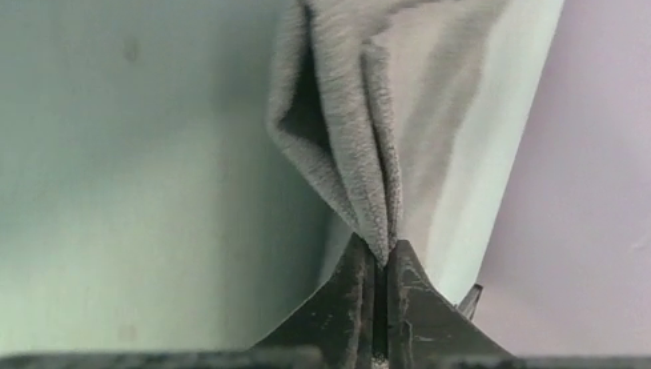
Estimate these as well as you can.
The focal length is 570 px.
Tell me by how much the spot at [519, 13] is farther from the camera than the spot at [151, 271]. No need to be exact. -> 27 centimeters
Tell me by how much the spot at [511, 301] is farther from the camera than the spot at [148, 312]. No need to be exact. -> 58 centimeters
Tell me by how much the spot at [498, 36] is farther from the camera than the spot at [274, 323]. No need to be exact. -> 16 centimeters
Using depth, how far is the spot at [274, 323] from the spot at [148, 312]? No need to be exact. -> 8 centimeters
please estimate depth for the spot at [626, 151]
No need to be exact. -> 62 centimeters
